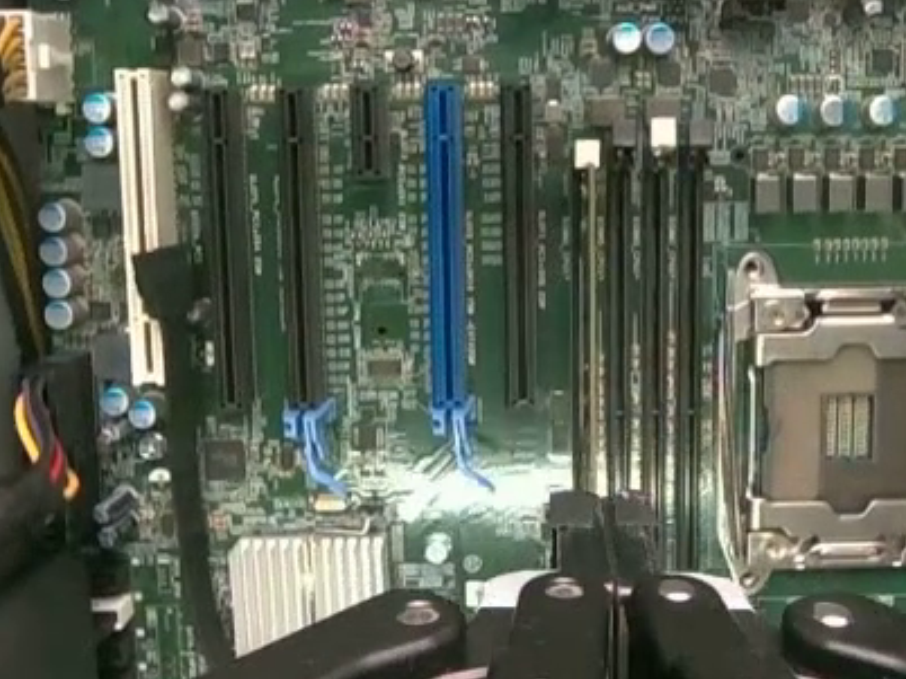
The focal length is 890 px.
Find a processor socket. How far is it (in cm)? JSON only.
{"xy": [853, 380], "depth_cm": 25.7}
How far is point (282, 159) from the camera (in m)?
0.248
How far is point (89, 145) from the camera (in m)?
0.240
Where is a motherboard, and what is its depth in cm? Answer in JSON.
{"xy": [747, 237], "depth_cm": 25.5}
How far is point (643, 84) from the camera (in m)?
0.250
